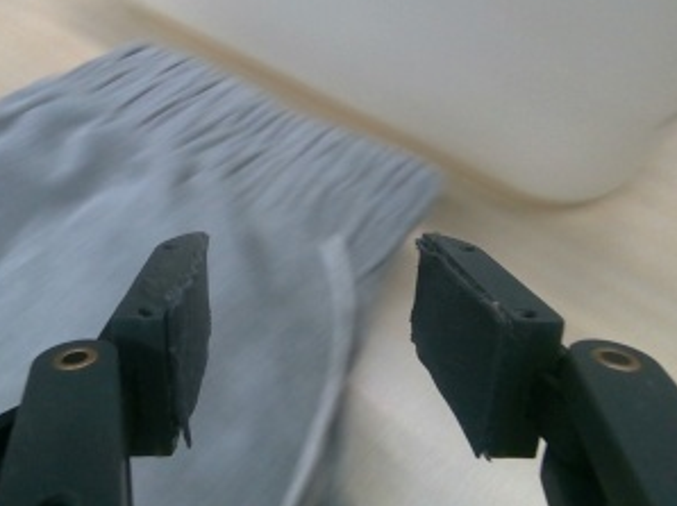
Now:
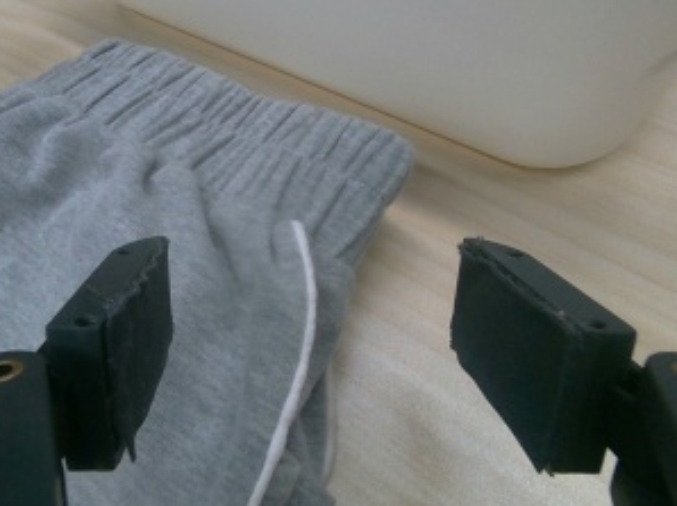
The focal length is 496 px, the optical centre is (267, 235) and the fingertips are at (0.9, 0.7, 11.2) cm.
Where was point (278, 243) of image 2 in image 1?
[310, 256]
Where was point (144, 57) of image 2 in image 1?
[176, 63]
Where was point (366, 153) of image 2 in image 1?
[402, 175]
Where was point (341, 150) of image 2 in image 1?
[379, 171]
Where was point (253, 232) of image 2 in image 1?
[285, 244]
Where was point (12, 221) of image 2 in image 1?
[42, 210]
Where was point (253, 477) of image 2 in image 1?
[292, 474]
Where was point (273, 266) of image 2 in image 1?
[306, 278]
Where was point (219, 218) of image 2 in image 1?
[252, 228]
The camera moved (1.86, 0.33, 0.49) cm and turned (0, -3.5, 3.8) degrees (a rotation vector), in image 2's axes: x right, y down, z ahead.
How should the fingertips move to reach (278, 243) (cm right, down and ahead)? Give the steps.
Match in image 1: (310, 256)
Lens distortion: small
Without the rotation = (310, 256) rotated by (0, 3.5, -3.8) degrees = (342, 252)
Shift in x = 342 - 278 = 64 px
Pixels from centre = 342 - 267 = 75 px
Depth = (focal length × move right - pixels from centre × move ahead) / shift = (496 × 1.86 - 75 × 0.49) / 64 = (922.56 - 36.75) / 64 = 885.81 / 64 = 13.8 cm
Right of the camera = (x - centre x) × depth / focal length = (278 - 267) × 13.8 / 496 = 0.3 cm
Down from the camera = (y - centre y) × depth / focal length = (243 - 235) × 13.8 / 496 = 0.2 cm
From the fingertips = (right, down, depth) - fingertips = (0.3, 0.2, 13.8) - (0.9, 0.7, 11.2) = (-0.6, -0.5, 2.6) cm
Is that point where the fingertips would close? no
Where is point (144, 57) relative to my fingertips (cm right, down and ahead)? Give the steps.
Match in image 1: (176, 63)
Lens distortion: small
Without the rotation = (176, 63) rotated by (0, 3.5, -3.8) degrees = (196, 70)
Shift in x = 196 - 144 = 52 px
Pixels from centre = 196 - 267 = -71 px
Depth = (focal length × move right - pixels from centre × move ahead) / shift = (496 × 1.86 - (-71) × 0.49) / 52 = (922.56 - (-34.79)) / 52 = 957.35 / 52 = 18.4 cm
Right of the camera = (x - centre x) × depth / focal length = (144 - 267) × 18.4 / 496 = -4.6 cm
Down from the camera = (y - centre y) × depth / focal length = (57 - 235) × 18.4 / 496 = -6.6 cm
From the fingertips = (right, down, depth) - fingertips = (-4.6, -6.6, 18.4) - (0.9, 0.7, 11.2) = (-5.5, -7.3, 7.2) cm
Is that point where the fingertips would close? no
